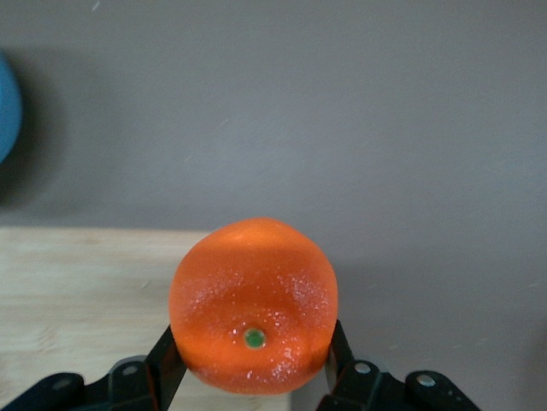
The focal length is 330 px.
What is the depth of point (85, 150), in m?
0.26
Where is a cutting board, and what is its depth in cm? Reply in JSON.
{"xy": [84, 291], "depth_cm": 24.4}
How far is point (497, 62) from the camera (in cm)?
28.9
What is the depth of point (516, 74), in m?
0.29
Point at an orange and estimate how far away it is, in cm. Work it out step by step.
Position in the image: (253, 294)
Edges: (252, 218), (252, 394)
Size in the image = 394 − 218 = 176 px
Real size ≈ 6.9 cm
Depth = focal length × real size / size in the image = 330 × 6.9 / 176 = 12.9 cm
